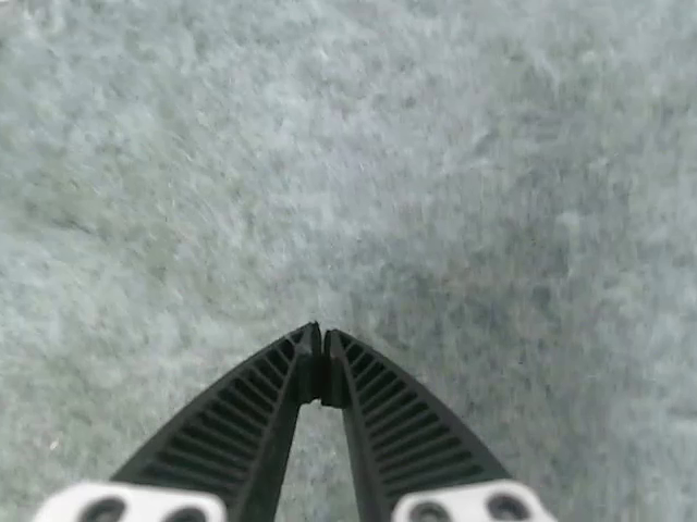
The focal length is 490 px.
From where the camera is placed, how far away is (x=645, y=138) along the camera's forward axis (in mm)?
172

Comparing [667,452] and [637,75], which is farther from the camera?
[637,75]

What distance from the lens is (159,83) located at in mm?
181

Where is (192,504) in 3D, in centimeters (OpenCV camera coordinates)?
(-2.5, 3.6, 7.3)

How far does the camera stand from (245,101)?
0.587ft

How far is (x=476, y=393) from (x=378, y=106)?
0.10 m

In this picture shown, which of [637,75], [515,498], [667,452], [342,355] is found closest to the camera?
[515,498]

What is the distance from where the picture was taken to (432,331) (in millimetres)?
160

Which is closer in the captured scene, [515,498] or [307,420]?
[515,498]

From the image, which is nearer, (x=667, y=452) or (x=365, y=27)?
(x=667, y=452)

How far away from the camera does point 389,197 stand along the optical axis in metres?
0.17

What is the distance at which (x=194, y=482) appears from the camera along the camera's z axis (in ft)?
0.26

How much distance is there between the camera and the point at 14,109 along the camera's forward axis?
0.18m

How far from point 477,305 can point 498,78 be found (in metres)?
0.08

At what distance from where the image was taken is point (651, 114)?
6.85 inches

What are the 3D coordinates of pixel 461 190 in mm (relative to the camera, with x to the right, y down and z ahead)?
(35, -25, 170)

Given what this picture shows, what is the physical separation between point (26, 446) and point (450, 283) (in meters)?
0.15

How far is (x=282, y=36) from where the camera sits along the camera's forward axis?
7.26 inches

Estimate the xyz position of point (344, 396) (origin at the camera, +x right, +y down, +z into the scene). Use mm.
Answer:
(-3, 31, 114)

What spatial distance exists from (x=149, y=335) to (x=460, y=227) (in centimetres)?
11.0

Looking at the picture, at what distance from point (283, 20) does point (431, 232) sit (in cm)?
9.9

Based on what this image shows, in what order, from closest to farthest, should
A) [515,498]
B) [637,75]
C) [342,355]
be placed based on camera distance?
[515,498] < [342,355] < [637,75]

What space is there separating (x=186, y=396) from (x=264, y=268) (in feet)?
0.16
